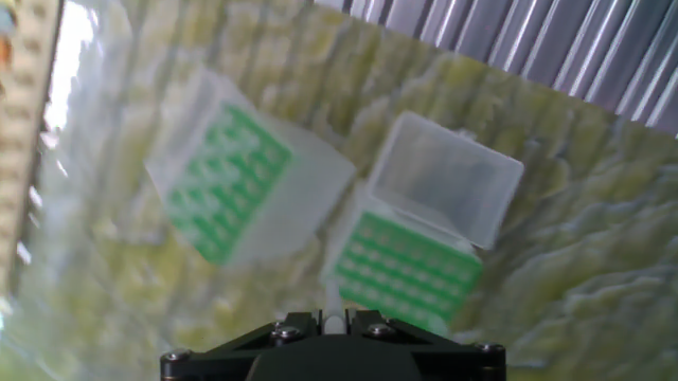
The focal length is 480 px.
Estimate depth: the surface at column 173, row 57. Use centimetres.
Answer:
About 50.9 cm from the camera.
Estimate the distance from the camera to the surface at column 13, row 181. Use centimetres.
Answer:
It's roughly 53.3 cm from the lens.
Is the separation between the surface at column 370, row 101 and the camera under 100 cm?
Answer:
Yes
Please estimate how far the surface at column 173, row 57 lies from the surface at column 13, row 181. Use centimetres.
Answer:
Close to 22.9 cm.
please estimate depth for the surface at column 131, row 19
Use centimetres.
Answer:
Its depth is about 49.8 cm.
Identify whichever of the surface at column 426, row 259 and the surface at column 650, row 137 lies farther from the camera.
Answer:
Farther: the surface at column 650, row 137
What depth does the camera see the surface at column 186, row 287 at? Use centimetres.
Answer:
The depth is 58.7 cm.
